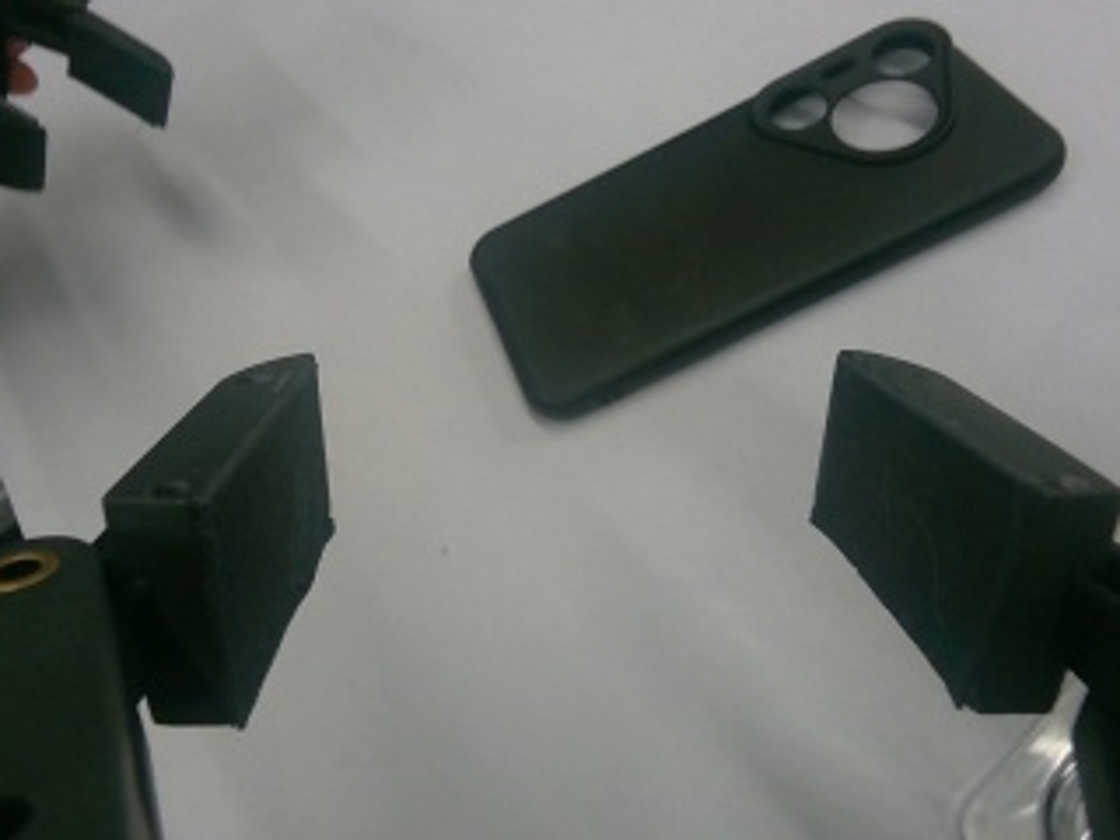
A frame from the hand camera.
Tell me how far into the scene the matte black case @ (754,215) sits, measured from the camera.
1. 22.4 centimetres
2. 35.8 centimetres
1
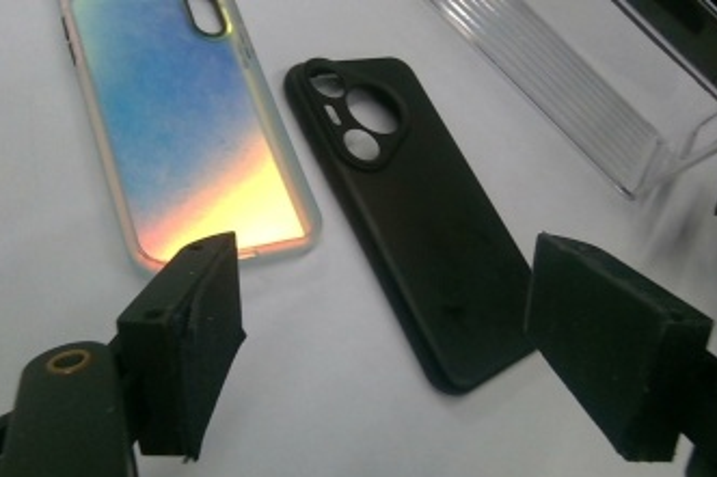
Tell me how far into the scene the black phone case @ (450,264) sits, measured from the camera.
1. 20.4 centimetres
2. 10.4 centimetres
1
